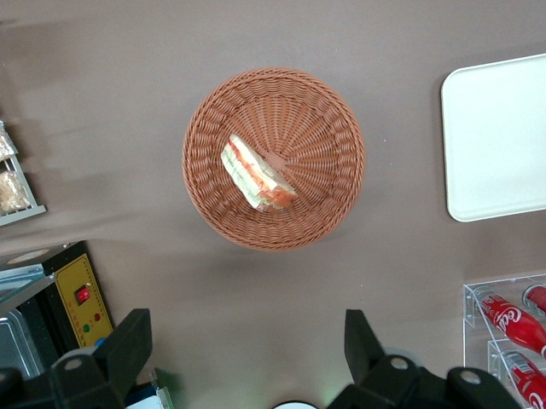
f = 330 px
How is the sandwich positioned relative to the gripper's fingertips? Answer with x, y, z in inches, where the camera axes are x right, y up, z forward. (-0.6, 4.1, 12.7)
